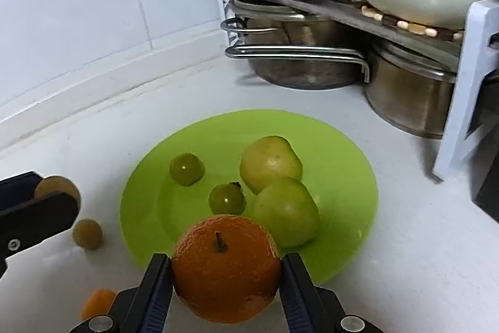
Does the large orange located at 225,259 have a width above 7.6 cm? no
Toward the large orange located at 225,259: does the green plate located at 157,209 go closer to the camera or farther from the camera? closer
what sideways direction should the green plate located at 157,209 move in to be centred in the image horizontally? right
